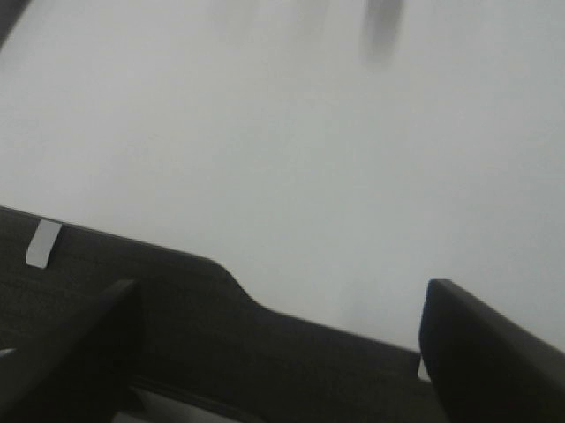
Which one is less deep in the scene, the spot at pixel (501, 389) or the spot at pixel (495, 85)? Reply in plain English.

That would be the spot at pixel (501, 389).

Which one is less deep in the scene, the spot at pixel (94, 137) or the spot at pixel (114, 410)? Reply in plain English.

That would be the spot at pixel (114, 410).

Which one is less deep in the scene, the spot at pixel (320, 40) or the spot at pixel (435, 272)? Reply in plain English.

That would be the spot at pixel (435, 272).

Straight-line distance, the spot at pixel (320, 40) to the spot at pixel (297, 115)? Round it. Reply in plain English.

Just about 0.08 meters.

Let me know whether the spot at pixel (297, 115) is farther from the camera than 0.2 meters.

Yes.

Please compute the straight-line distance between the spot at pixel (114, 410) and the spot at pixel (501, 389). Round it. Reply in plain English.

Roughly 0.08 meters in a straight line.

Say how far the spot at pixel (435, 272) is from the spot at pixel (94, 137). Round it. Reply in plain English.

Estimated: 0.31 meters.

